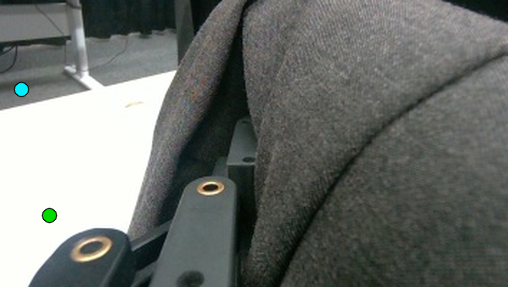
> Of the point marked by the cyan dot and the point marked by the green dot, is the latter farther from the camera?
No.
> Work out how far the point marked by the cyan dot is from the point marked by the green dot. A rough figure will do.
Roughly 168 cm.
